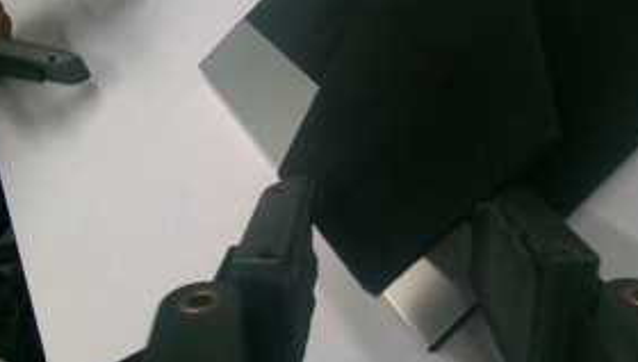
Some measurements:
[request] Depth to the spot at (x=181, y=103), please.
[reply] 22.3 centimetres.
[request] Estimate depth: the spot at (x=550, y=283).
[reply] 6.6 centimetres.
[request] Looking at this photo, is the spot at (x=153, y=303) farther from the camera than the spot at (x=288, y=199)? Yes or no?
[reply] Yes.
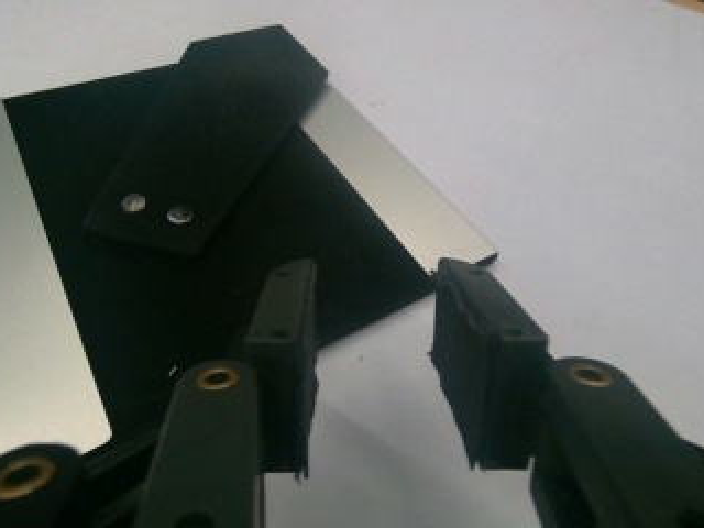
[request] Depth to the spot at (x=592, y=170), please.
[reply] 21.5 centimetres.
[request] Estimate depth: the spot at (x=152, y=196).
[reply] 16.7 centimetres.
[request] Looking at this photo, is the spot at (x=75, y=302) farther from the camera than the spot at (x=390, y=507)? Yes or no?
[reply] Yes.
